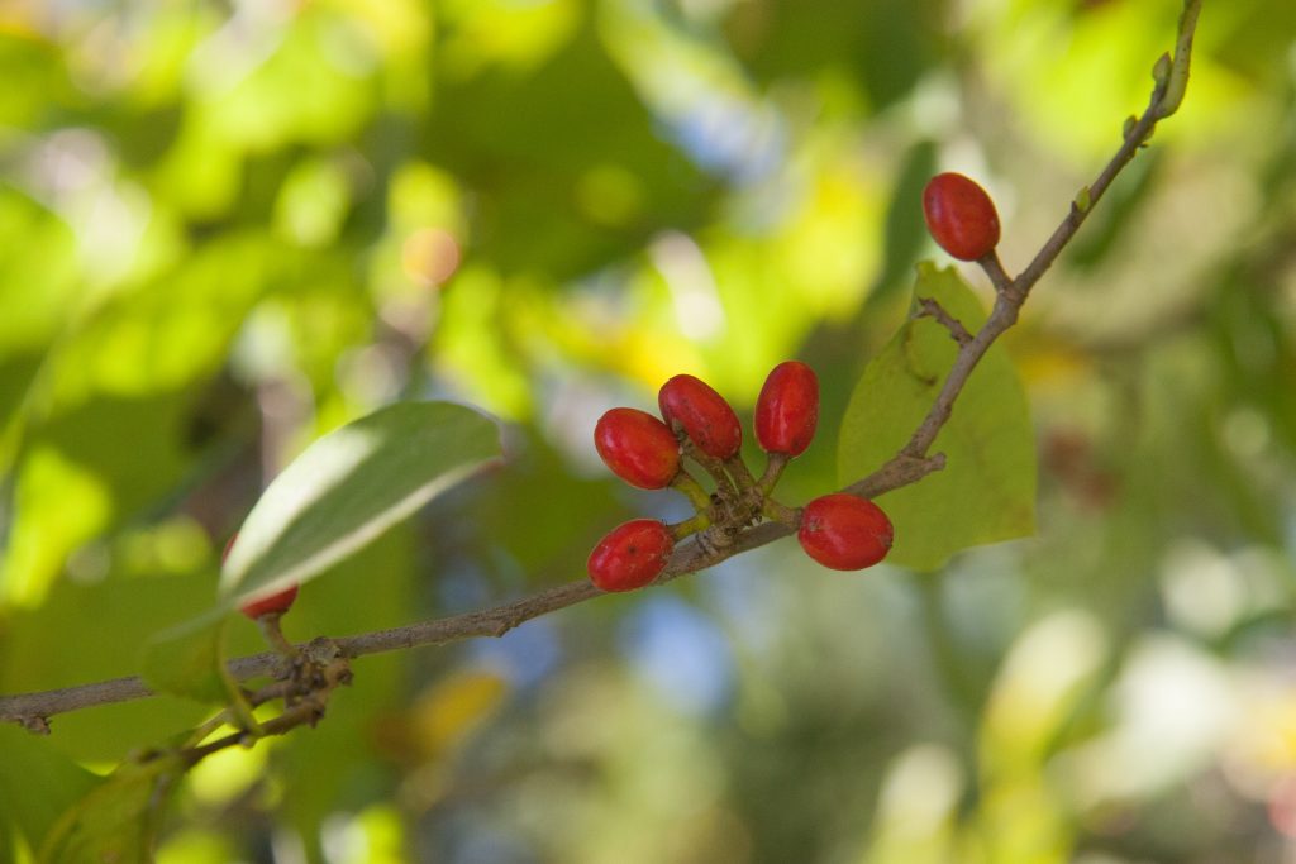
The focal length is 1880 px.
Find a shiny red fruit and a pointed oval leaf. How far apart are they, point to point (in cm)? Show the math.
Shiny red fruit: pixel (789, 410), depth ≈ 18.7 cm
Pointed oval leaf: pixel (965, 440), depth ≈ 19.9 cm
Offset in the image plane ≈ 2.0 cm
Depth offset = 19.9 - 18.7 = 1.2 cm
Distance = √(offset in the image plane² + depth offset²) = √(2.0² + 1.2²) = 2.3 cm
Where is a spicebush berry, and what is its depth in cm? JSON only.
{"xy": [846, 531], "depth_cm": 17.6}
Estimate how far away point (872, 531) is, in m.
0.18
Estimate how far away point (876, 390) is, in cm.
19.2
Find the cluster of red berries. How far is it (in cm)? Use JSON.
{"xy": [732, 477], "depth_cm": 18.6}
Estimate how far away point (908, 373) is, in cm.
19.3
